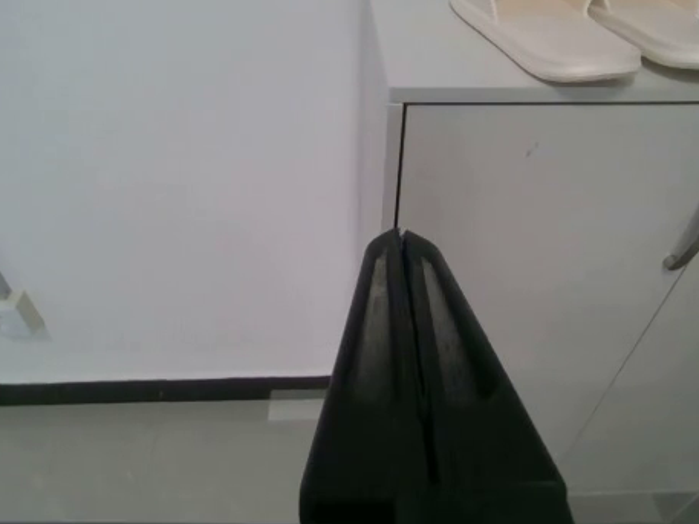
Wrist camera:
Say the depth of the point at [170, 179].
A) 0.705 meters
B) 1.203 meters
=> A
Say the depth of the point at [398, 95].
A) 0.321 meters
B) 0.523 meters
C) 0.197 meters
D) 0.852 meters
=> A
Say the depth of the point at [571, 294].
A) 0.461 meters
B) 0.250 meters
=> A
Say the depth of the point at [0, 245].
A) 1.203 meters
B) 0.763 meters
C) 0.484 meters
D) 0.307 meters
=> B
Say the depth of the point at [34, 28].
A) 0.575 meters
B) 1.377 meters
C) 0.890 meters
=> A
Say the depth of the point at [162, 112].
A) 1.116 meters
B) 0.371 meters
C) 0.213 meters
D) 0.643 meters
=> D
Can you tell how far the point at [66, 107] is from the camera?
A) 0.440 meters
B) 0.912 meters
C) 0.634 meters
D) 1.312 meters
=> C
